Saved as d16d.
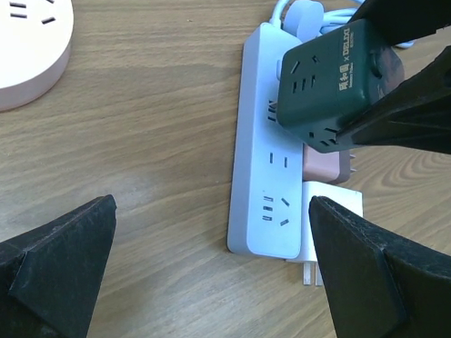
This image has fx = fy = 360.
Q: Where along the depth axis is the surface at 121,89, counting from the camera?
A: Around 23.3 cm
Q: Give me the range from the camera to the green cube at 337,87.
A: Around 18.5 cm
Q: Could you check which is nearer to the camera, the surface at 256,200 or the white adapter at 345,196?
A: The surface at 256,200
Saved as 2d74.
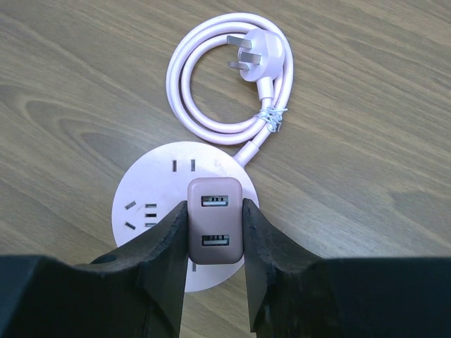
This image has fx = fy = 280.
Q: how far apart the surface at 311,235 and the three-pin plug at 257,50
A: Around 14.2 cm
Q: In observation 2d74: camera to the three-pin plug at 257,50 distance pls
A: Around 19.8 cm
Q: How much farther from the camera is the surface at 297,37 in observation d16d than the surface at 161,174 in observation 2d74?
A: 9.3 cm
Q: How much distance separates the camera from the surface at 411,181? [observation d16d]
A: Around 35.2 cm
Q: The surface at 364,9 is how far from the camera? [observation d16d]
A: Around 19.8 cm
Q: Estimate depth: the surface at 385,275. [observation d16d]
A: Around 8.3 cm
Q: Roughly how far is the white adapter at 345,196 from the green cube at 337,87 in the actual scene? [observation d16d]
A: Around 10.3 cm
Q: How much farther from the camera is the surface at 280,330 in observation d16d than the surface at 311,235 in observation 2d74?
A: 3.8 cm
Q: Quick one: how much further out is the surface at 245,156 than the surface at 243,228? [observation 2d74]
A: Around 7.1 cm
